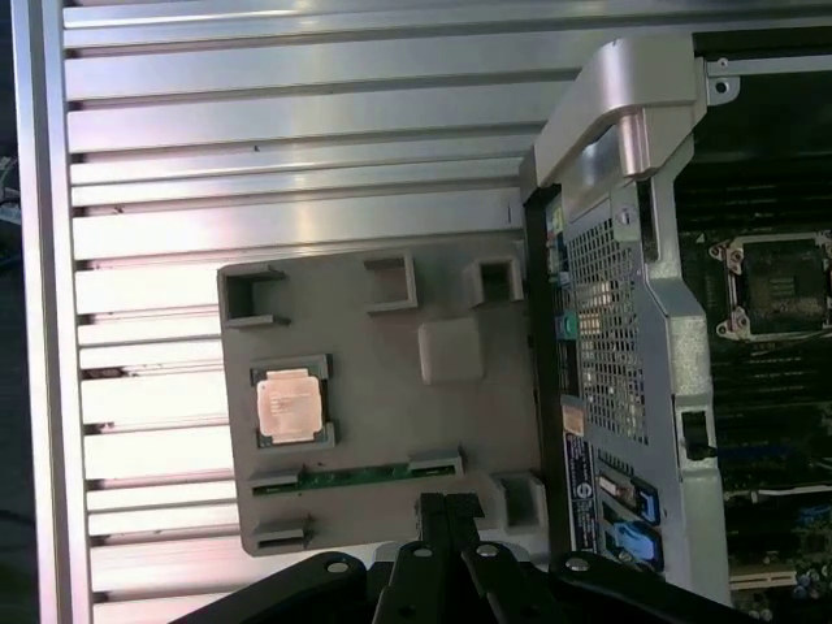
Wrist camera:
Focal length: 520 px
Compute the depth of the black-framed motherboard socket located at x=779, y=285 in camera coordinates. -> The depth is 36.2 centimetres.
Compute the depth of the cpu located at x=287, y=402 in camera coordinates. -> The depth is 35.2 centimetres.
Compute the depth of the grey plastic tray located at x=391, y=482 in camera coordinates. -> The depth is 36.5 centimetres.
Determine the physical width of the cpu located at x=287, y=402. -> 4.3 centimetres
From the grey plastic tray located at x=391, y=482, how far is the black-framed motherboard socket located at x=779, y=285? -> Just about 30.9 centimetres.
